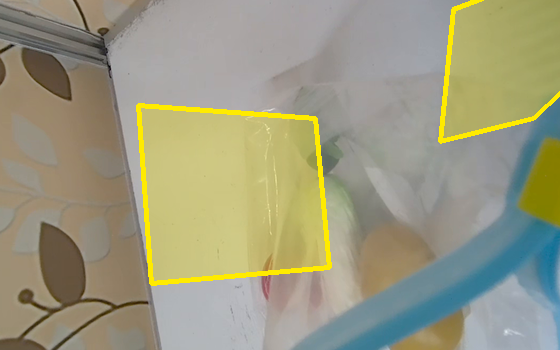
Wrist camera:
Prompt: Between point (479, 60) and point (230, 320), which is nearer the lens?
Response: Point (479, 60).

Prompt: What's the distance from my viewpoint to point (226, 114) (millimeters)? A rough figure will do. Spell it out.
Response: Four hundred twenty-three millimetres.

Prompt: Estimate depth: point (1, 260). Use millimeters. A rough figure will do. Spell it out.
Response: Four hundred two millimetres.

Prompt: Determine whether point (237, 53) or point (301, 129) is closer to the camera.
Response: Point (301, 129).

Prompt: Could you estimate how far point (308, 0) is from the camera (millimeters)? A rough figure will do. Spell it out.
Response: Three hundred sixty-one millimetres.

